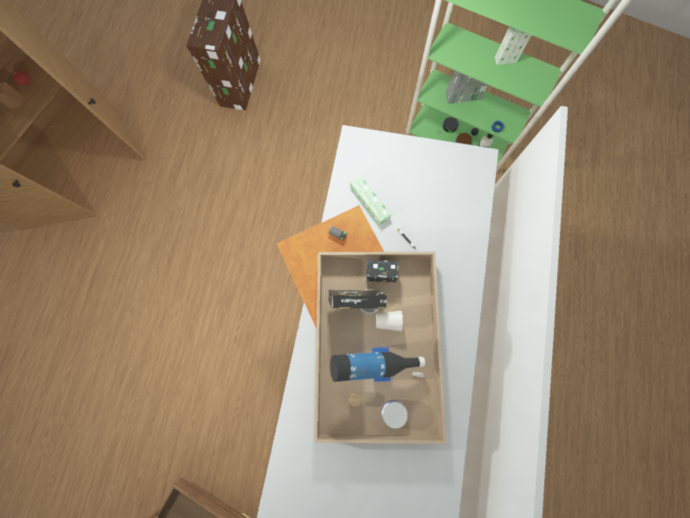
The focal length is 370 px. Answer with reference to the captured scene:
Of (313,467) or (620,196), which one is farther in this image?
(620,196)

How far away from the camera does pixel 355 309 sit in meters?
1.303

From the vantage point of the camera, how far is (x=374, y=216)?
1362 mm

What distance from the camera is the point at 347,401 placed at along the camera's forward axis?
1.231 m

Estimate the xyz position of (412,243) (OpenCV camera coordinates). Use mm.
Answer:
(244, -54, 1347)

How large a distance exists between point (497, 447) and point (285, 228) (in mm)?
1395

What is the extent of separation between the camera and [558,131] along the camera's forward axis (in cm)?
115.5

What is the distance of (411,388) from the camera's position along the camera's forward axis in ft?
4.053

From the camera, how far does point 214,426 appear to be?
1797 mm

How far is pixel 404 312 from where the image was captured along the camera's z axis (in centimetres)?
129.5

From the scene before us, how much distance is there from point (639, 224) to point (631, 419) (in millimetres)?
981

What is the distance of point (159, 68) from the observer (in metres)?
2.294

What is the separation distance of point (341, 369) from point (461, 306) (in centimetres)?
49.5

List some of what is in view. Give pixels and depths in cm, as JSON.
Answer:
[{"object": "box", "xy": [357, 299], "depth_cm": 118.3}, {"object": "cup", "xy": [390, 320], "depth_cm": 122.7}, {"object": "bottle", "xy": [370, 365], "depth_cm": 109.8}]

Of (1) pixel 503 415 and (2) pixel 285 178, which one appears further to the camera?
(2) pixel 285 178

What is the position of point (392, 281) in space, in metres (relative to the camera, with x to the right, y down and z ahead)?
(0.165, 0.080, 1.311)

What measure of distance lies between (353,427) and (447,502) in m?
0.361

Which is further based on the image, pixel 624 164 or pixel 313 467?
pixel 624 164
